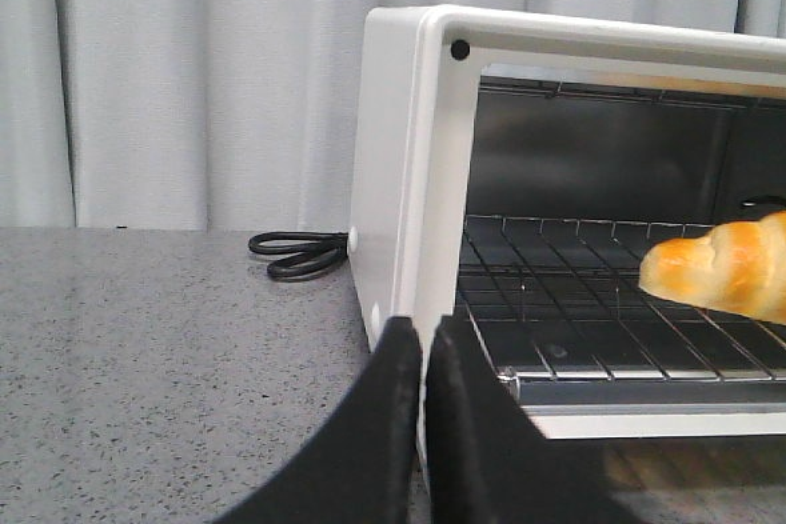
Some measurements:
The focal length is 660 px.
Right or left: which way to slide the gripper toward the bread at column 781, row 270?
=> right
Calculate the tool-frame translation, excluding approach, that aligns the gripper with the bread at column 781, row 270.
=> right by 158 millimetres; down by 69 millimetres
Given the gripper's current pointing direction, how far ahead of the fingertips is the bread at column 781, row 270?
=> 160 millimetres
